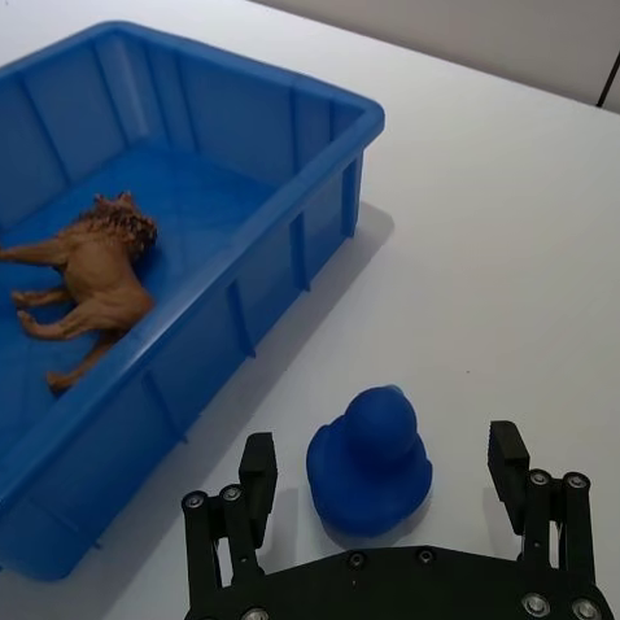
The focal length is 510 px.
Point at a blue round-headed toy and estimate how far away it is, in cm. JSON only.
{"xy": [367, 466], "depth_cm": 17.2}
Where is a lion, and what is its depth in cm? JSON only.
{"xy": [94, 252], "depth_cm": 22.7}
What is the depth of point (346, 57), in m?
0.43
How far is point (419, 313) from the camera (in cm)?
26.7
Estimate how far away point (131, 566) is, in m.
0.18
